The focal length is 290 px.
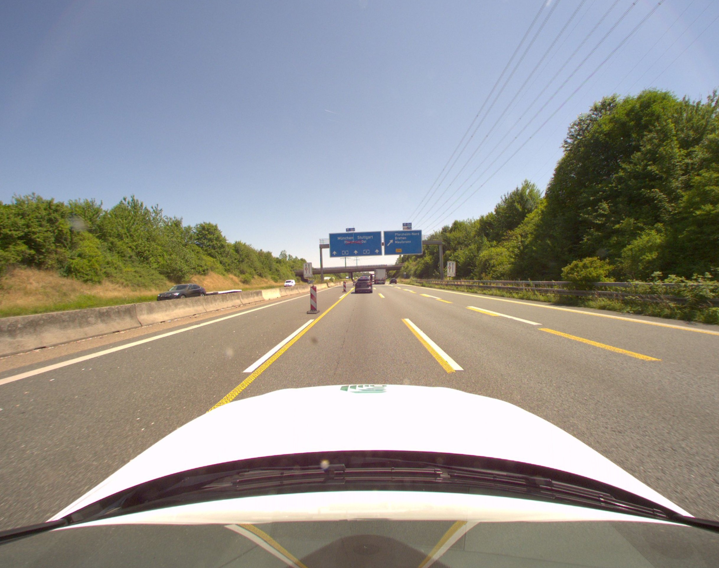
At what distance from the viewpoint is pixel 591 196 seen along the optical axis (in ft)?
70.9

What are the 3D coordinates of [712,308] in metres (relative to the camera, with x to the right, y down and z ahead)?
(10.72, 0.73, 8.73)

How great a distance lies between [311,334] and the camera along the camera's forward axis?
7930 mm

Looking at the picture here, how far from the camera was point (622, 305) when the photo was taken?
39.1ft

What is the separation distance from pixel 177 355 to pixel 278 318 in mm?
5329

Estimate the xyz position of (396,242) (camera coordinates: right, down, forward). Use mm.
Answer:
(6536, -7319, 50417)

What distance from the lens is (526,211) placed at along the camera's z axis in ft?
127

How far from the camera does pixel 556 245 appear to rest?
21.6 meters

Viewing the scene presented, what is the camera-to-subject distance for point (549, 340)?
6.80 meters

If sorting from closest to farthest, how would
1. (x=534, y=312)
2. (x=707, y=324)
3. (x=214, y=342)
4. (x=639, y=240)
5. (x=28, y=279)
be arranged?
1. (x=214, y=342)
2. (x=707, y=324)
3. (x=534, y=312)
4. (x=639, y=240)
5. (x=28, y=279)

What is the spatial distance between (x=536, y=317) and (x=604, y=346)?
4623mm

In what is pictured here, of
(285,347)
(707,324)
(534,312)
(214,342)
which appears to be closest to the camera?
(285,347)

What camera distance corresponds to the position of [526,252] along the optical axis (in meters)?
27.2

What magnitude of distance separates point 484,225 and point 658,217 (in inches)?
1386

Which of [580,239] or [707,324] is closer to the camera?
[707,324]

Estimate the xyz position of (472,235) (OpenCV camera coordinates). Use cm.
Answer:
(2180, -933, 5485)

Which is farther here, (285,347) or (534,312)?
(534,312)

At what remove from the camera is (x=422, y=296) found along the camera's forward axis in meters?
24.1

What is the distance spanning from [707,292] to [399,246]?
1646 inches

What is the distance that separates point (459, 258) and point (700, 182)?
3310cm

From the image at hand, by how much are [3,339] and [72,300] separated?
2765 centimetres

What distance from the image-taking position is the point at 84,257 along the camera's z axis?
33.1m

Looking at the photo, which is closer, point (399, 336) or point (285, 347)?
point (285, 347)
